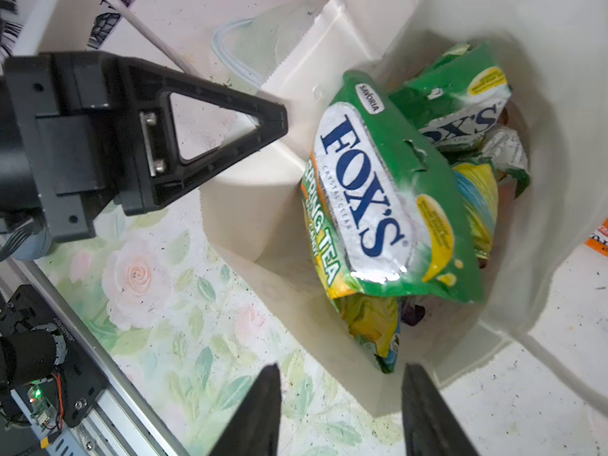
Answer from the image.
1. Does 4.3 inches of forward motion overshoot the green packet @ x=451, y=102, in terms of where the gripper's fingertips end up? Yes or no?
No
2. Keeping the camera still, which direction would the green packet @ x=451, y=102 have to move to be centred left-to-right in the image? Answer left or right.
Left
